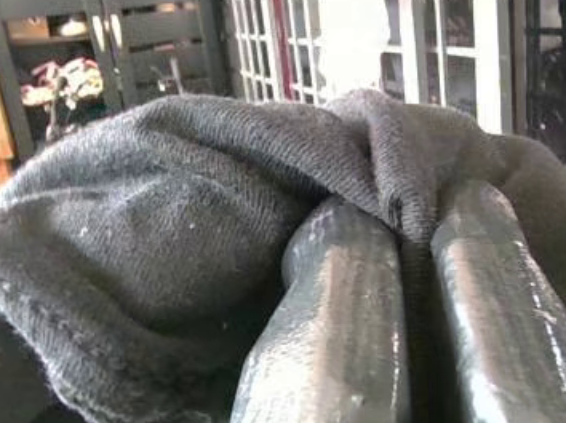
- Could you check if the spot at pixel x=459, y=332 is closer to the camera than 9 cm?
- Yes.
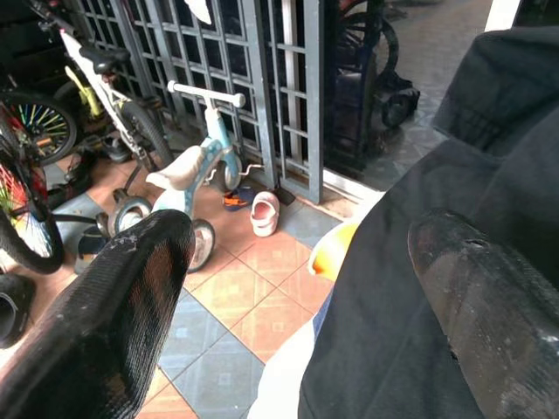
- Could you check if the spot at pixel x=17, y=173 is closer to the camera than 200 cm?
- Yes.
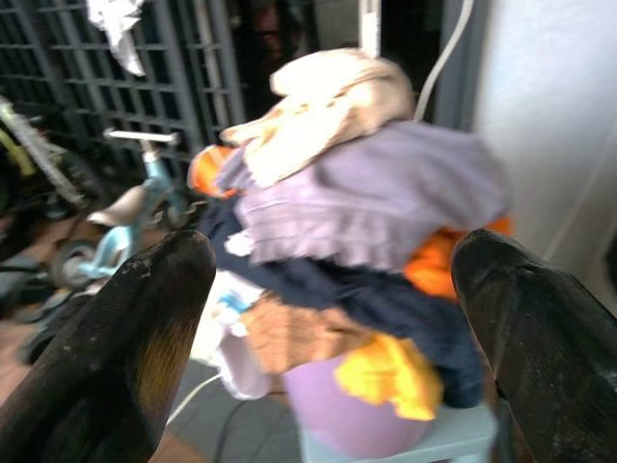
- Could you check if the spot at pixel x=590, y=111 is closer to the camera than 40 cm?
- No.
